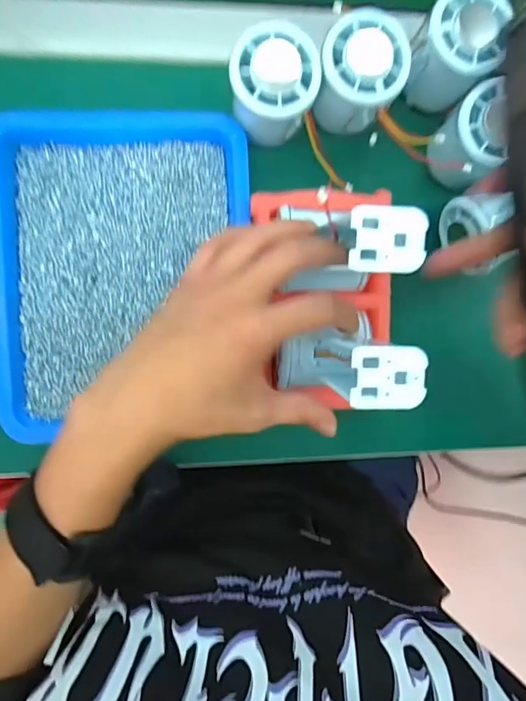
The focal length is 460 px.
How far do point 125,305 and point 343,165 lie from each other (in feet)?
0.648

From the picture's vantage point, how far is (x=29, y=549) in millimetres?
231

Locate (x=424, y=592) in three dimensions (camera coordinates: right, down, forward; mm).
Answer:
(144, 216, 415)

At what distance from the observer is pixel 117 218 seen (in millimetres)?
329

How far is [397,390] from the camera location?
0.640ft

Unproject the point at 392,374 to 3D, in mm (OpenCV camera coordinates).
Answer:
(54, 10, 193)

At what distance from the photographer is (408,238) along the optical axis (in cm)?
19.4

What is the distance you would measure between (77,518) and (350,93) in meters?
0.296

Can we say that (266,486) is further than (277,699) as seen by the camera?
Yes

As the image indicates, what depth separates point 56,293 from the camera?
0.319 meters

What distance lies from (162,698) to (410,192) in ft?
1.182

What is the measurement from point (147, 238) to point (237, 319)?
0.460ft

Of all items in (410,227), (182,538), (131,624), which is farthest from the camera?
(182,538)

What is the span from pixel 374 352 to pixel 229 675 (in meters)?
0.197

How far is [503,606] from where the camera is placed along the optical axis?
644 mm

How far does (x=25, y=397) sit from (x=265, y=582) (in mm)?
207

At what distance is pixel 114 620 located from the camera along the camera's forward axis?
0.279 m

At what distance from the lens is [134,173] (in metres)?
0.329

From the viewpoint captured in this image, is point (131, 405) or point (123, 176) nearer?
point (131, 405)

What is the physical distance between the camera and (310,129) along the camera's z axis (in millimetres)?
316

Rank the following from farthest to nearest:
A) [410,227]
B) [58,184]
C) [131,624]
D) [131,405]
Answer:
[58,184]
[131,624]
[131,405]
[410,227]

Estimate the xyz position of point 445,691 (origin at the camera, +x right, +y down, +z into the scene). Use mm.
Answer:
(90, 169, 229)

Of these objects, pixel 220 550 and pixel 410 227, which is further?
pixel 220 550
